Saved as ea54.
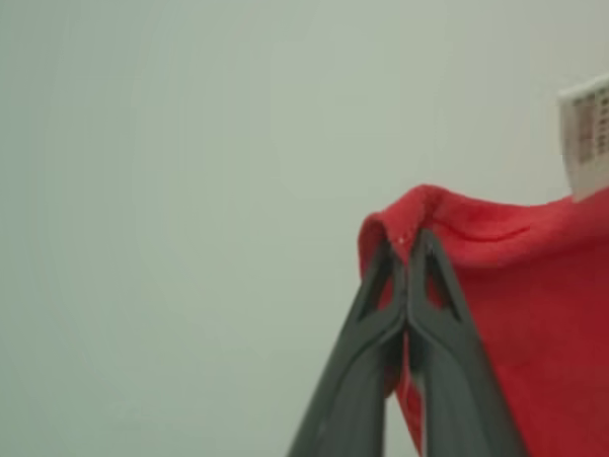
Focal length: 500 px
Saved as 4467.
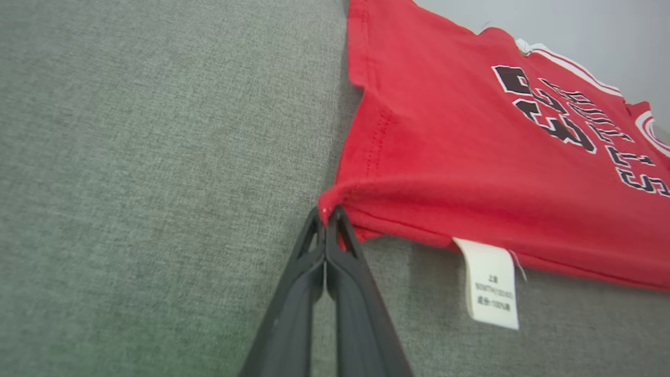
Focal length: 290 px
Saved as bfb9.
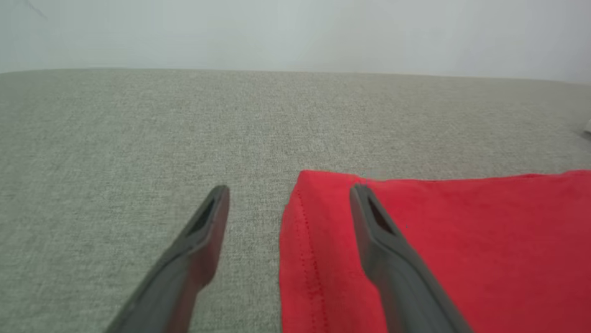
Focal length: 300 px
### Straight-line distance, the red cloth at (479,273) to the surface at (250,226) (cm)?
11.1 cm.

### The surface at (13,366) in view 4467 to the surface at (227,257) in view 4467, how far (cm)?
6.8 cm.

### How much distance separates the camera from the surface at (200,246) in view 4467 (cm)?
10.4 cm.

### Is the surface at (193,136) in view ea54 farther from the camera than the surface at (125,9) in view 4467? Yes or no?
Yes.

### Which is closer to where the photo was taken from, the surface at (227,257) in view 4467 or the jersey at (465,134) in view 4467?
The surface at (227,257) in view 4467.

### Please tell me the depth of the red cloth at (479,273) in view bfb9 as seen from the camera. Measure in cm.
14.0 cm.

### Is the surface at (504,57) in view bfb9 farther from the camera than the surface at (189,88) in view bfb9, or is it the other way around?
The surface at (504,57) in view bfb9.

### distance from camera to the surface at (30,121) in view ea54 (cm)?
38.9 cm.

